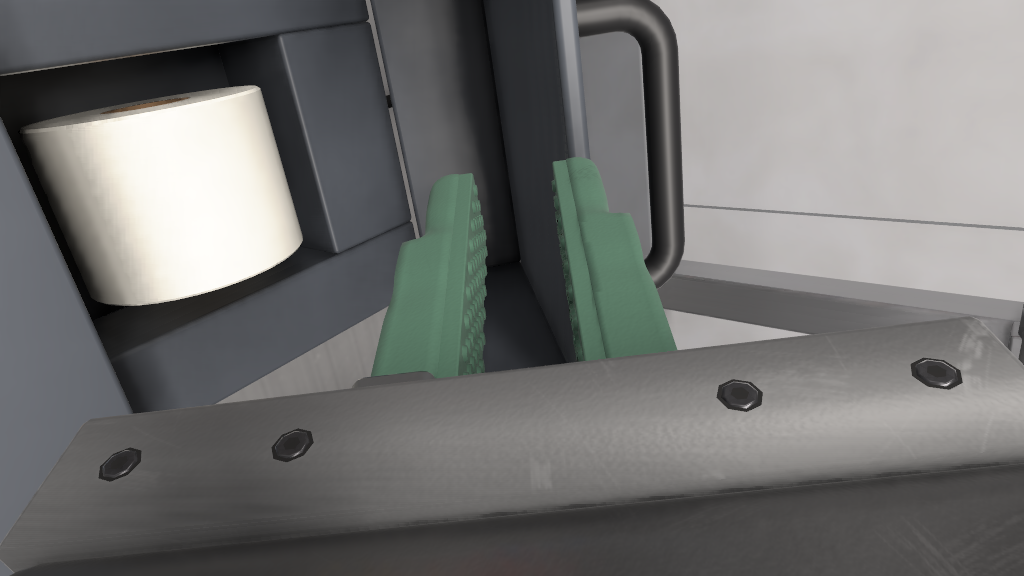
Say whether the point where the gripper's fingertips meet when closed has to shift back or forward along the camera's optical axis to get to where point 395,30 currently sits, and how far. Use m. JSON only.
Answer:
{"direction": "forward", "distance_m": 0.129}

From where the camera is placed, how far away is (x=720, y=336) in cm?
228.0

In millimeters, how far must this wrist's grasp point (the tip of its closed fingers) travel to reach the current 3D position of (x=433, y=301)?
56

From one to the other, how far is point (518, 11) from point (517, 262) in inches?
6.15

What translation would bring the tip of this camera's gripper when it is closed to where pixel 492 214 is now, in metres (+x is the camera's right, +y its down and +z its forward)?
(-0.011, -0.016, 0.168)

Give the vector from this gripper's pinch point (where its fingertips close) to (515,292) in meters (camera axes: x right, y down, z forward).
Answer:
(0.000, 0.024, 0.146)

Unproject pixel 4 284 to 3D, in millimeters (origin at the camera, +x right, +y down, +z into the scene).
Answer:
(-135, -1, 172)

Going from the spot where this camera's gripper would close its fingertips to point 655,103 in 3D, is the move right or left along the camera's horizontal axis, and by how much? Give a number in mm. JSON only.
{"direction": "right", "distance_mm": 39}

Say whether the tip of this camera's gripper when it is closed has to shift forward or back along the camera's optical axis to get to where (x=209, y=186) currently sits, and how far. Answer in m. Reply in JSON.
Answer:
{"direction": "forward", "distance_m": 0.055}

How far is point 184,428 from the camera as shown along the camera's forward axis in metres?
0.079

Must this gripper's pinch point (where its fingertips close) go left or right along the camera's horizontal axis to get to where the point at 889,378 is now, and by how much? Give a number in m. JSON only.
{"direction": "right", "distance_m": 0.039}

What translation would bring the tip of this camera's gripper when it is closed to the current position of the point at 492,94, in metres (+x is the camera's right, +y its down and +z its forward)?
(-0.011, -0.070, 0.145)

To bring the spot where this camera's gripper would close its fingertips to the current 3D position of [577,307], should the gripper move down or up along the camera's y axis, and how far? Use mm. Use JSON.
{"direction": "down", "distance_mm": 25}

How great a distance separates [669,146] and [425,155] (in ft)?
0.515

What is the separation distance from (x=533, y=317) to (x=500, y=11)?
0.124 metres

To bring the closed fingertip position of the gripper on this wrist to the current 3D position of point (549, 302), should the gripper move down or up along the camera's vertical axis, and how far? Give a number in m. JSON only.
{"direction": "down", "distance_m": 0.028}

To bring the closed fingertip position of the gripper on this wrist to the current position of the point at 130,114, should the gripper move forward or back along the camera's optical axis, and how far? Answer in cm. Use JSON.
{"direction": "forward", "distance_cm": 4.2}

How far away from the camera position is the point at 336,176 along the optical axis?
0.292 m

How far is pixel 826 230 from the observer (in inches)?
75.36

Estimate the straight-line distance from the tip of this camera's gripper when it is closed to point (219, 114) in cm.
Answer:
11.9
